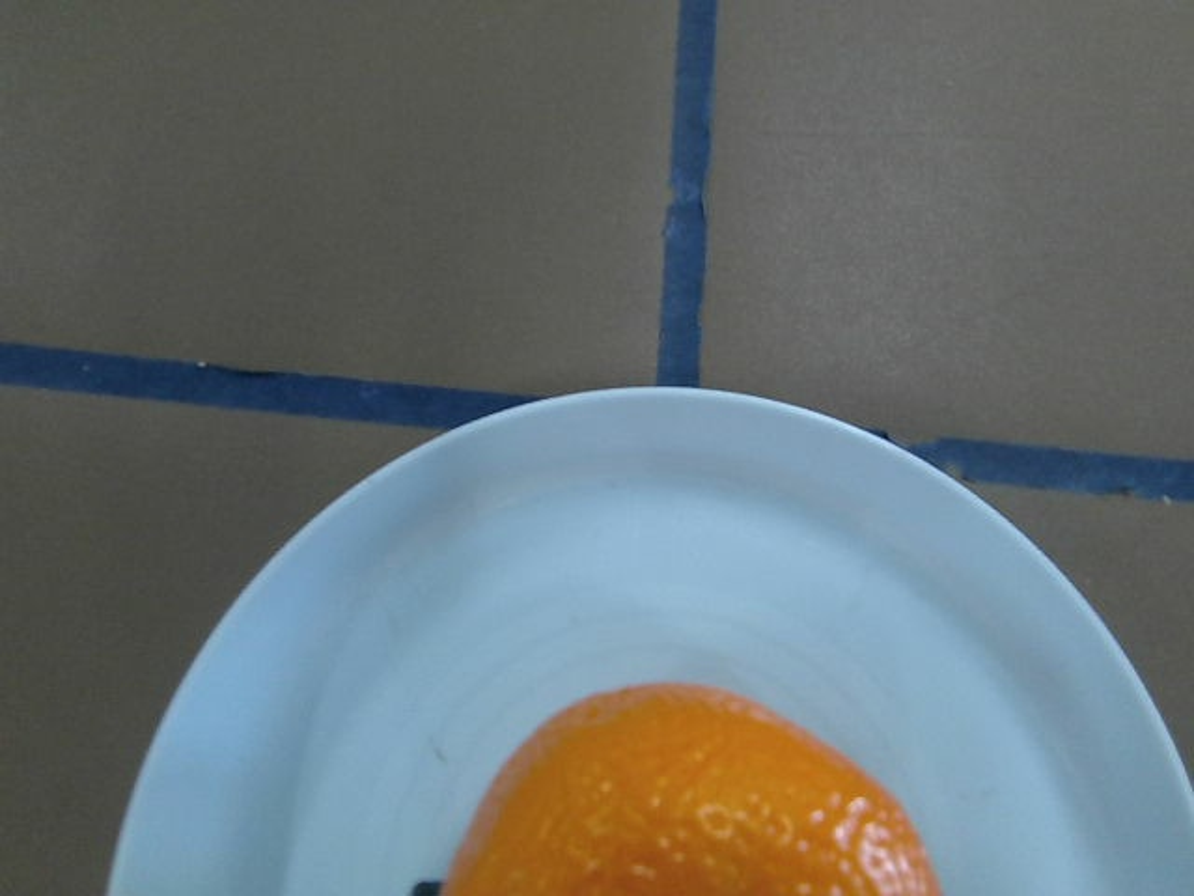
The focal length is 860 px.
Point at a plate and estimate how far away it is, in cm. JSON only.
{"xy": [653, 521], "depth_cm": 18.6}
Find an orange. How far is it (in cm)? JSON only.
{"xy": [691, 805], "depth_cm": 14.8}
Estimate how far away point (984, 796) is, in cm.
17.3
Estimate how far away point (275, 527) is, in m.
0.190
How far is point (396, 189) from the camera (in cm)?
21.1
